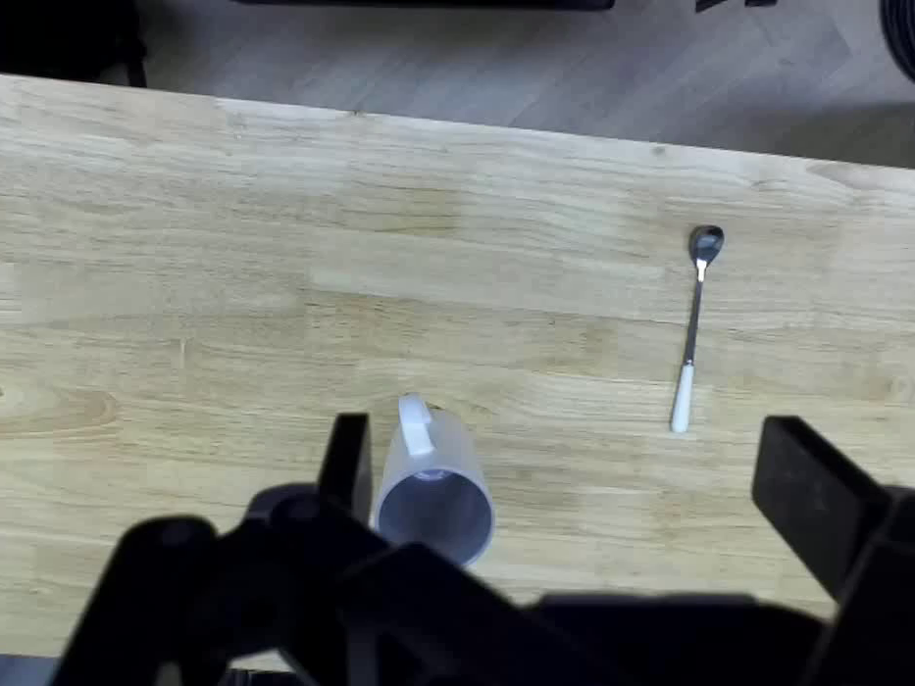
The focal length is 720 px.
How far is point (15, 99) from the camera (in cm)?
53.1
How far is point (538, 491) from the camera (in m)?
0.637
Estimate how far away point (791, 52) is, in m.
1.202
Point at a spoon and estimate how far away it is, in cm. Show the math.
Location: (706, 236)
Endpoints: (670, 428), (709, 225)
Size in pixels = sqrt((709 - 670)^2 + (428 - 225)^2) = 207 px
Actual size ≈ 17.3 cm
Depth = focal length * actual size / size in pixels = 720 * 17.3 / 207 = 60.2 cm
